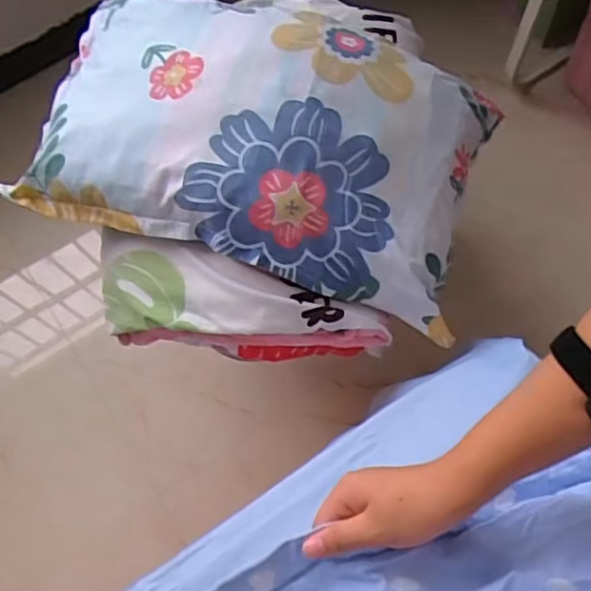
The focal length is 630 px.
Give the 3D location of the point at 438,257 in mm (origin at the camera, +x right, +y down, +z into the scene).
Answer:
(189, -50, 821)

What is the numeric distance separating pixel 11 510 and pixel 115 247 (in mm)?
661

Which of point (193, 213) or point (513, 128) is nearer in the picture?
point (193, 213)

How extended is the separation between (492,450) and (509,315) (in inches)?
37.19

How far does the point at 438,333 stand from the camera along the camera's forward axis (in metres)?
0.833

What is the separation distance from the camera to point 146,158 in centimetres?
77.1

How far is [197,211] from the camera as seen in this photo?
775mm

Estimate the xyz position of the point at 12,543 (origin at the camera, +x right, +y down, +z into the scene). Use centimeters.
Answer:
(-53.7, 47.3, 120.9)

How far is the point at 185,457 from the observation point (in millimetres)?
1220

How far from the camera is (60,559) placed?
1.190 metres

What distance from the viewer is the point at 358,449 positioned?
29.05 inches

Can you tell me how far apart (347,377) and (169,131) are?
2.117 ft

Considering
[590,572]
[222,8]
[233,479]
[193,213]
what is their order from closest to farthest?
[590,572] < [193,213] < [222,8] < [233,479]

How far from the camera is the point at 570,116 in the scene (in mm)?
1366

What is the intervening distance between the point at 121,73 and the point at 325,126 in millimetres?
276

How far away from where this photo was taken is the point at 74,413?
1264 millimetres

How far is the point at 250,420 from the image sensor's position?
124.6cm

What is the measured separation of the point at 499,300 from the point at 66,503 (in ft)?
3.132

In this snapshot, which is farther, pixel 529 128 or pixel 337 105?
pixel 529 128

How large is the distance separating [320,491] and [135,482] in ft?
1.987

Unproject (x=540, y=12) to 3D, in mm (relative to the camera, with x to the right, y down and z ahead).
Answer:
(481, -555, 1216)

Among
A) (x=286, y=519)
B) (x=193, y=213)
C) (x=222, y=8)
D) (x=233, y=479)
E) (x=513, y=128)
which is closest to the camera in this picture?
(x=286, y=519)
